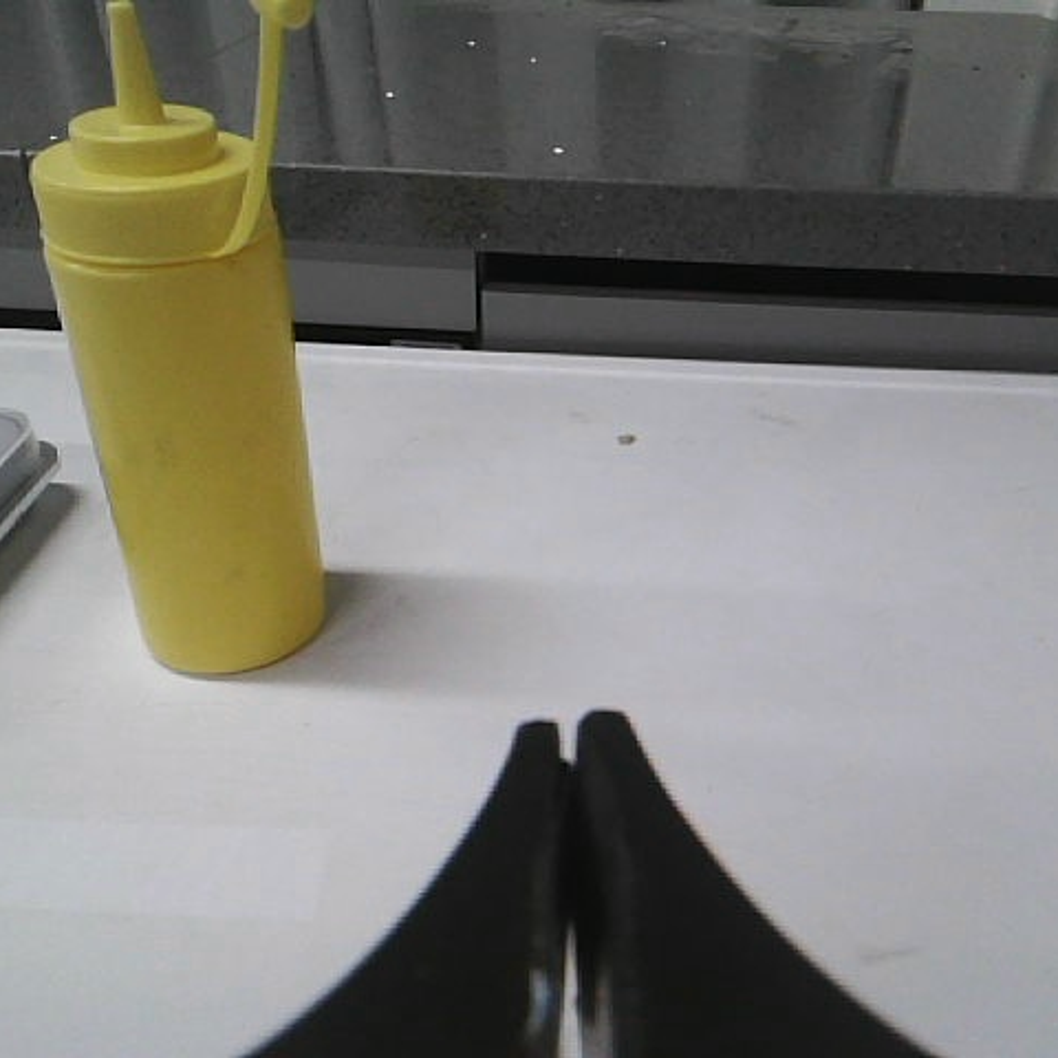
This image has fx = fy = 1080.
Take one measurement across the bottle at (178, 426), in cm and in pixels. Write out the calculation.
True size ≈ 17.5 cm
Opposite edges: (172, 105), (183, 672)
Apparent size = √((183 − 172)² + (672 − 105)²) = 567 px
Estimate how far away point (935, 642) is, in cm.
38.5
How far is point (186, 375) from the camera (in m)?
0.301
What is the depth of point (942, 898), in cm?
29.3
